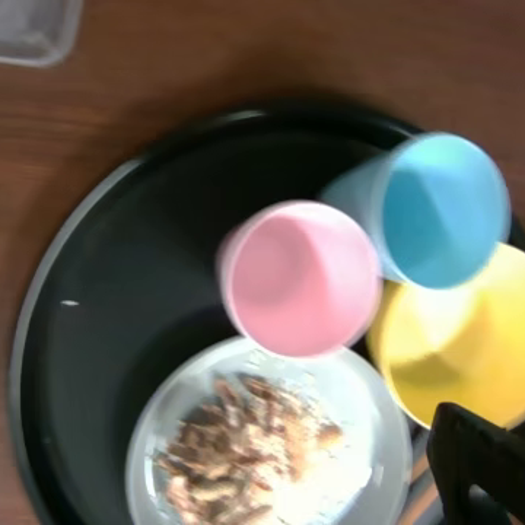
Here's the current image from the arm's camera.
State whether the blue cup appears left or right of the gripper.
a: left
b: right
b: right

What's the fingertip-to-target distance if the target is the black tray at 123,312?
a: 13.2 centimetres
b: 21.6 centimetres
b: 21.6 centimetres

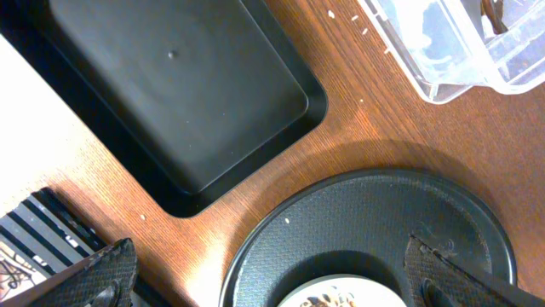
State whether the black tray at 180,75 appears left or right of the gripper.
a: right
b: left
b: left

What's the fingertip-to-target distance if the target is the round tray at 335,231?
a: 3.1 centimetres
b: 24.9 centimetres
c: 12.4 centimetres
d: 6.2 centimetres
b: 24.9 centimetres

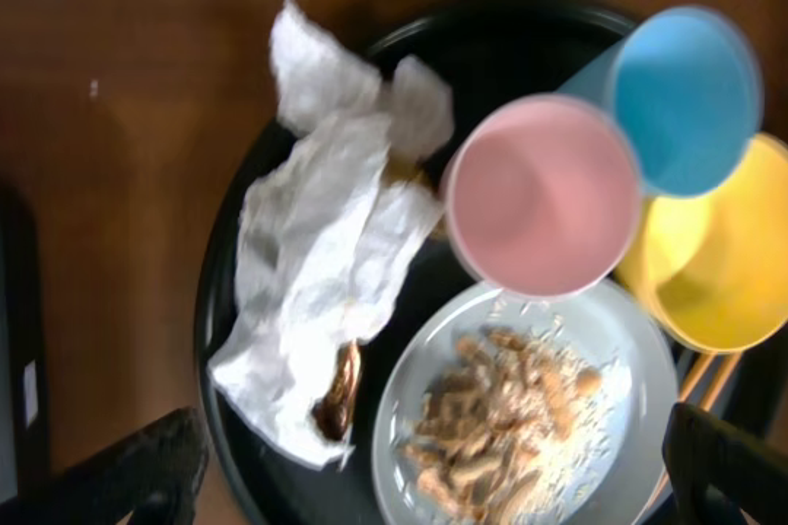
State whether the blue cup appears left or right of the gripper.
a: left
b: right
b: right

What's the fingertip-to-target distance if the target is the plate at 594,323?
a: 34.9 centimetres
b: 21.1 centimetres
b: 21.1 centimetres

